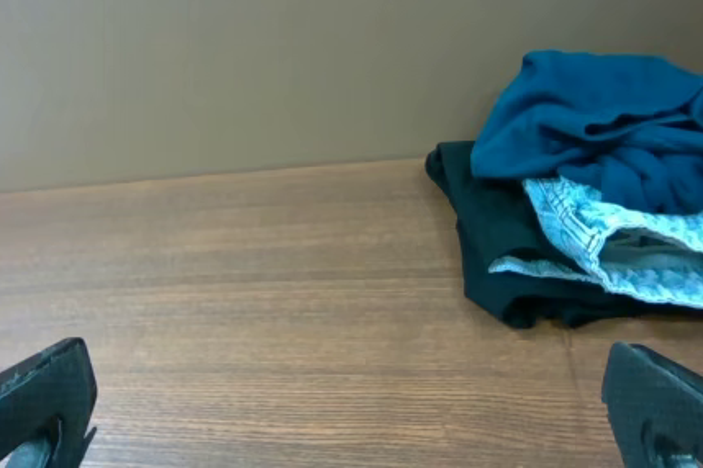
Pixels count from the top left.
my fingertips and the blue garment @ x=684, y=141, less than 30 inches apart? yes
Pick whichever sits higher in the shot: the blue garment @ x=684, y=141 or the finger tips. In the shot, the blue garment @ x=684, y=141 appears higher than the finger tips.
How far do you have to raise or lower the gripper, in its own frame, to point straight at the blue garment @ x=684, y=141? It's 5.0 centimeters down in the gripper's frame.
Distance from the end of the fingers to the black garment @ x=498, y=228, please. I estimate 32.7 centimeters.
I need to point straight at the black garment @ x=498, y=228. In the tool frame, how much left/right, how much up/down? It's 10.4 centimeters right and 13.6 centimeters down.
